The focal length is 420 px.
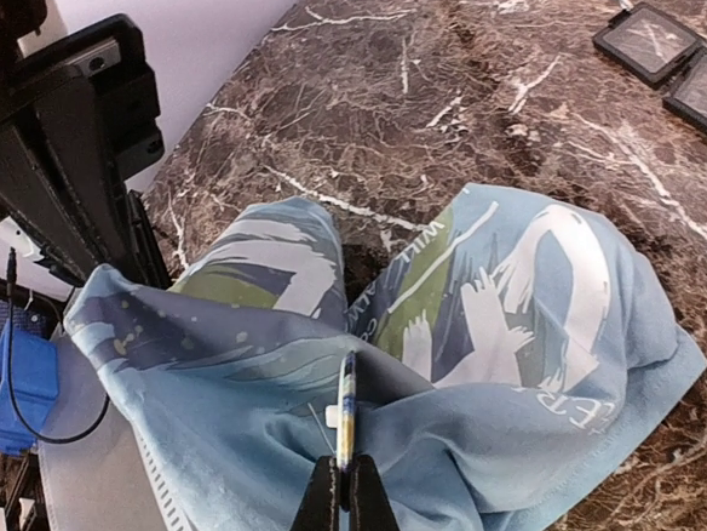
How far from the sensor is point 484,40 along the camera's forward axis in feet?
1.08

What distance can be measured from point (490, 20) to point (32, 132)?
0.38m

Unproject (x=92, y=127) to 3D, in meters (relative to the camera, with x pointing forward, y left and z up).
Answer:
(0.104, 0.079, 0.042)

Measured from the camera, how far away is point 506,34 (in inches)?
12.51

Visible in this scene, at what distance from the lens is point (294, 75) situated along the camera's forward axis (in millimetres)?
481

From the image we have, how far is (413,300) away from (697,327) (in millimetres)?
175

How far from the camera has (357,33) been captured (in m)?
0.44

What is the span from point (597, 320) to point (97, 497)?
591 mm

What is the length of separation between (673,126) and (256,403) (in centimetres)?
29.6

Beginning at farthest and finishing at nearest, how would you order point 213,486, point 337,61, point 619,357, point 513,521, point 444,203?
1. point 337,61
2. point 444,203
3. point 513,521
4. point 619,357
5. point 213,486

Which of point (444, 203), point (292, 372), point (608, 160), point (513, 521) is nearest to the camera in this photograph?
point (292, 372)

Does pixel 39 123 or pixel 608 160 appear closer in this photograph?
pixel 39 123

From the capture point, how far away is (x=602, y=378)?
0.15 metres

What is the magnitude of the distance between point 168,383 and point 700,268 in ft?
0.87

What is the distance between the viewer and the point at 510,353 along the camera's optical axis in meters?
0.18

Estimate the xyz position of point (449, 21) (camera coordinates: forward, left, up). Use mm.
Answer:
(364, -99, 247)

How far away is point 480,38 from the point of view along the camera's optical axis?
0.33m

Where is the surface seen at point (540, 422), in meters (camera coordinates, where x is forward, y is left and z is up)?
(0.148, -0.076, -0.063)

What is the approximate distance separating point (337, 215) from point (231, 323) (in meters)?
0.25

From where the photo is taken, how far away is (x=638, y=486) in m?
0.16

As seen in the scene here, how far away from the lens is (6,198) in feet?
0.30

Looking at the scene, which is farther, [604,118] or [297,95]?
[297,95]

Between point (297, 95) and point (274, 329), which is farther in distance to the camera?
point (297, 95)
